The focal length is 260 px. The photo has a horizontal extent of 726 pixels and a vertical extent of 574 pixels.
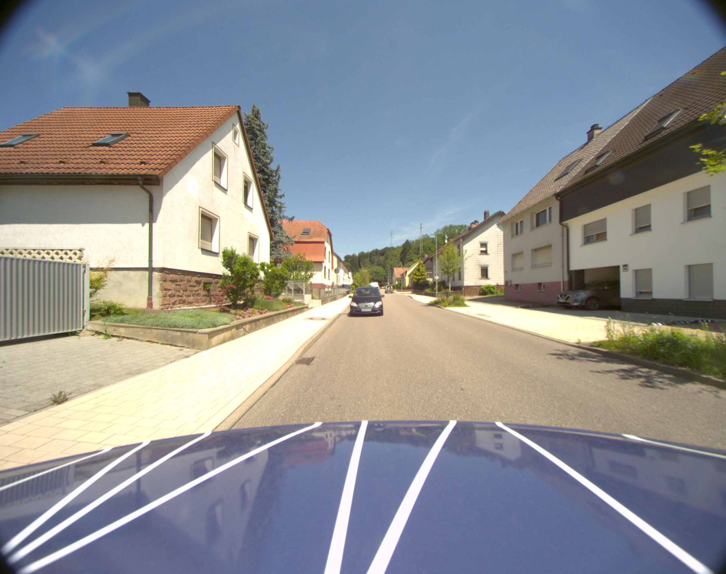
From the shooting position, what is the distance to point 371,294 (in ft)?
50.3

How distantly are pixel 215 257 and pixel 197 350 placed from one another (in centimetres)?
568

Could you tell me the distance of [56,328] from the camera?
5180 mm

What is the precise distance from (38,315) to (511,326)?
1261 cm

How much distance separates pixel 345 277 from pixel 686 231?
64.0 metres

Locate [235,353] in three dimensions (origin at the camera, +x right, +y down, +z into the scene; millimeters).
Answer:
(-2974, 1562, 6095)

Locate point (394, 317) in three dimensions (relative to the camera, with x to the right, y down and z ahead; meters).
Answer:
(1.64, 1.60, 13.78)

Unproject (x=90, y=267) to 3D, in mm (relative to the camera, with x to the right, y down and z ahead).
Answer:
(-7848, -552, 7599)

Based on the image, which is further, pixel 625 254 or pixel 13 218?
pixel 625 254

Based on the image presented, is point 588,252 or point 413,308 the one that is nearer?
point 588,252

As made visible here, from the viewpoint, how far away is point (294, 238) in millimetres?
30032

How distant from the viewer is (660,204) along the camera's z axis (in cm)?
1060

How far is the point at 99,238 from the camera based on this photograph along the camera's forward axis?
7646 mm

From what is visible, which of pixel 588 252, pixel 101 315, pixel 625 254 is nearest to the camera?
pixel 101 315

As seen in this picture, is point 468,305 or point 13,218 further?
point 468,305

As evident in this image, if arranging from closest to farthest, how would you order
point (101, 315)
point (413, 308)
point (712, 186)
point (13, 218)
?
1. point (101, 315)
2. point (13, 218)
3. point (712, 186)
4. point (413, 308)

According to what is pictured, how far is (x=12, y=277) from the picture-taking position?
4.53m

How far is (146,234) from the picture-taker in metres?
7.48

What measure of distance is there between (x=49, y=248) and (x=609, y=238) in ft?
72.0

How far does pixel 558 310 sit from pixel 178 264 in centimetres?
1804

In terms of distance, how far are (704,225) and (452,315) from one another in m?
9.48

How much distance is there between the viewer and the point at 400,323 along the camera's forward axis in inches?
460

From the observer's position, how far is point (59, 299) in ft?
17.0
